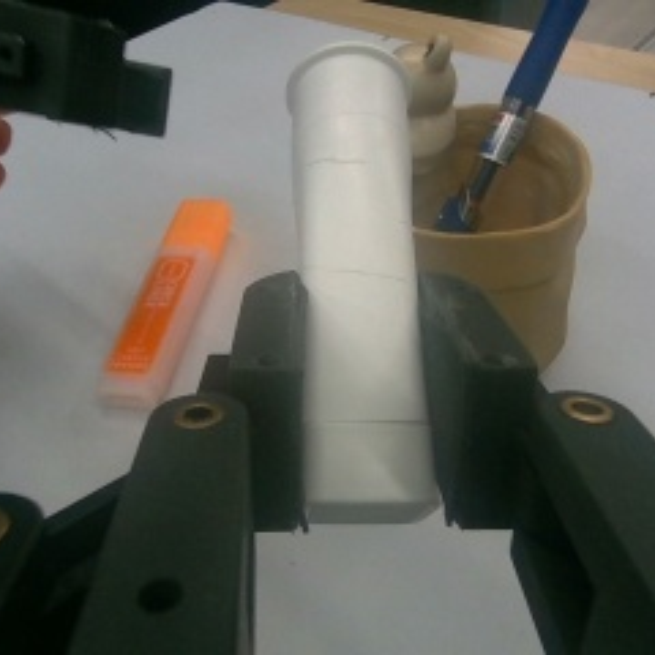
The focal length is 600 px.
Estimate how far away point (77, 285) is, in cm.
28.6
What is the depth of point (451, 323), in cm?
7.5
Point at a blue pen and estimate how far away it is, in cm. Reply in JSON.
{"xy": [530, 77], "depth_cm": 18.7}
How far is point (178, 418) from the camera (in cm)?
6.2
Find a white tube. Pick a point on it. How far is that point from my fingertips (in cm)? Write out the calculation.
Where the fingertips would meet: pixel (362, 361), depth ~ 11.2 cm
White tube: pixel (369, 484), depth ~ 7.6 cm
Forward = object depth - fingertip depth = 7.6 - 11.2 = -3.6 cm
Right of the fingertips ~ -0.2 cm
Down from the fingertips ~ 1.4 cm
Total distance = sqrt(forward**2 + right**2 + down**2) = sqrt((-3.6)**2 + (-0.2)**2 + 1.4**2) = 3.9 cm
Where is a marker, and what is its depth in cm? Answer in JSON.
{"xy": [140, 361], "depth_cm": 22.5}
